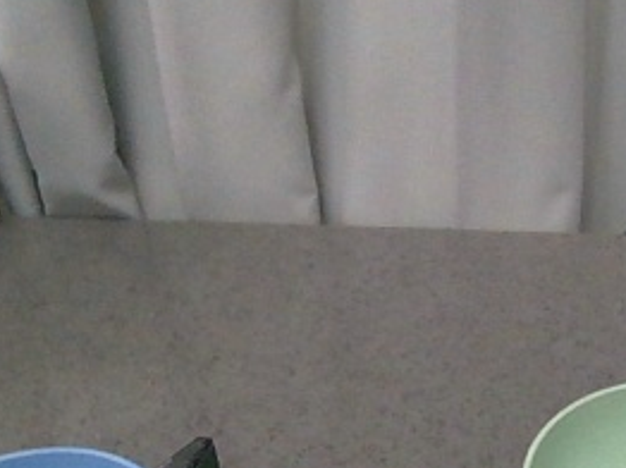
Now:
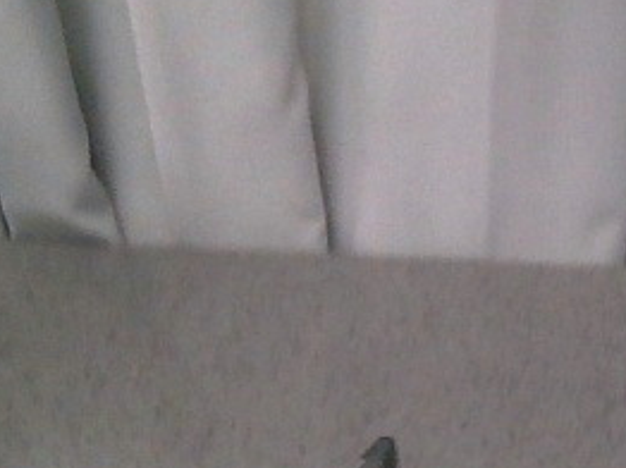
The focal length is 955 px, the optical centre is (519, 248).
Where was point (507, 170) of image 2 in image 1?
[472, 147]
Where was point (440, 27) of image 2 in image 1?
[410, 22]
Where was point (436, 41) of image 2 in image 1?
[407, 34]
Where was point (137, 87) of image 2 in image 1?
[156, 79]
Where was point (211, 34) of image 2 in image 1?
[218, 31]
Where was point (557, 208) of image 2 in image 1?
[517, 181]
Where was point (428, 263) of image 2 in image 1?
[407, 233]
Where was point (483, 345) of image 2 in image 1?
[450, 293]
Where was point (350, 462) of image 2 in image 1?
[331, 380]
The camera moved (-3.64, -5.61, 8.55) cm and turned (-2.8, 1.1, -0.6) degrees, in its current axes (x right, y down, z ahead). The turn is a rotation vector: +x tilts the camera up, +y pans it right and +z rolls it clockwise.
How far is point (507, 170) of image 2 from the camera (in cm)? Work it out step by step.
In image 1: (472, 147)
Lens distortion: small
With the camera's turn undone = (472, 147) rotated by (2.8, -1.1, 0.6) degrees = (455, 99)
Disparity in y = 99 - 170 = -71 px
Pixels from centre = 99 - 248 = -149 px
Depth = (focal length · move down - pixels from centre · move ahead) / disparity = (955 · (-5.61) - (-149) · 8.55) / (-71) = (-5357.55 - (-1273.95)) / (-71) = -4083.6 / (-71) = 57.5 cm
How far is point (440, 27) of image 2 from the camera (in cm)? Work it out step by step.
In image 1: (410, 22)
Lens distortion: small
With the camera's turn undone = (410, 22) rotated by (2.8, -1.1, 0.6) degrees = (393, -30)
Disparity in y = -30 - 27 = -57 px
Pixels from centre = -30 - 248 = -278 px
Depth = (focal length · move down - pixels from centre · move ahead) / disparity = (955 · (-5.61) - (-278) · 8.55) / (-57) = (-5357.55 - (-2376.9)) / (-57) = -2980.65 / (-57) = 52.3 cm
